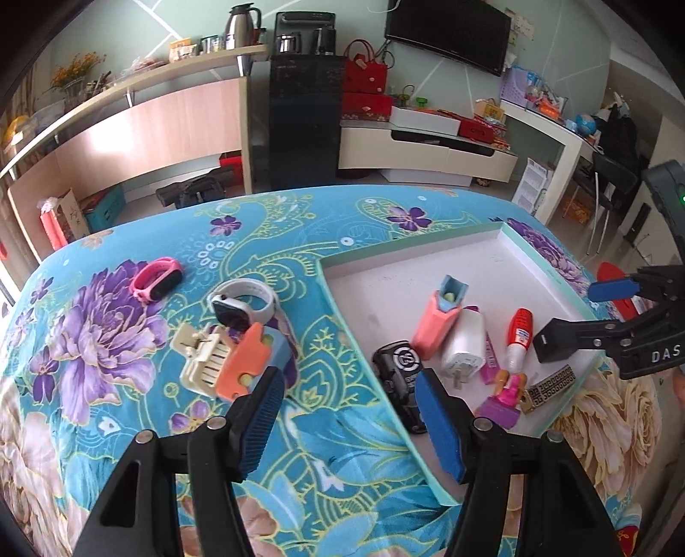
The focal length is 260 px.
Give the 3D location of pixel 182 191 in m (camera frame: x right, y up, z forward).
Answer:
(-0.750, 0.505, 0.949)

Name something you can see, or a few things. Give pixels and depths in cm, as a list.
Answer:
- case (253, 360): 18.2 cm
- clip (201, 360): 15.3 cm

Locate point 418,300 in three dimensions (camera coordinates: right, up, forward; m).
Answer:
(0.070, 0.002, 0.253)

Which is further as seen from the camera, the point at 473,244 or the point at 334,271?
the point at 473,244

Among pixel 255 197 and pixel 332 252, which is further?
pixel 255 197

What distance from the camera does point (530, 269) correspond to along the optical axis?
0.305m

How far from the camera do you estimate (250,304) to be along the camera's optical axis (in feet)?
0.777

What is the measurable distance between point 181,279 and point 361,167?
1.218 m

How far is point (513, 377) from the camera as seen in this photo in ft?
0.468

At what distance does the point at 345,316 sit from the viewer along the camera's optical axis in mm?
234

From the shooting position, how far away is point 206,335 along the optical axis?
0.166 m

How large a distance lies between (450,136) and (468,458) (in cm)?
163.1

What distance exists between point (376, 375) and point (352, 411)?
0.111ft

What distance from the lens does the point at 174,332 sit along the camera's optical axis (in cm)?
20.2

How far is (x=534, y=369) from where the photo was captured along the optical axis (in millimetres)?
206

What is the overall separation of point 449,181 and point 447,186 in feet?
0.122

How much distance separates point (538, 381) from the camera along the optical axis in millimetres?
198

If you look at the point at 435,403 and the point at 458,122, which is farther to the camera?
the point at 458,122
